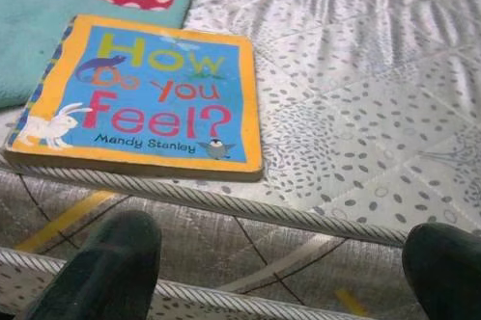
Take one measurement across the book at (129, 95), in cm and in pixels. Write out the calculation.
True span ≈ 17.1 cm
Edge pixels: (37, 87), (256, 108)
Span in pixels = sqrt((256 - 37)^2 + (108 - 87)^2) = 220 px
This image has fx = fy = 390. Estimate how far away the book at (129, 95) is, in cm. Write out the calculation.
Depth = focal length * true span / span in pixels = 390 * 17.1 / 220 = 30.3 cm
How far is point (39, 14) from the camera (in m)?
0.375
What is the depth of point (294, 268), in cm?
26.9
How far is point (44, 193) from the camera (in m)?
0.269
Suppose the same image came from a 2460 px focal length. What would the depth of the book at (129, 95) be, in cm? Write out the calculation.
Depth = focal length * true span / span in pixels = 2460 * 17.1 / 220 = 191.2 cm
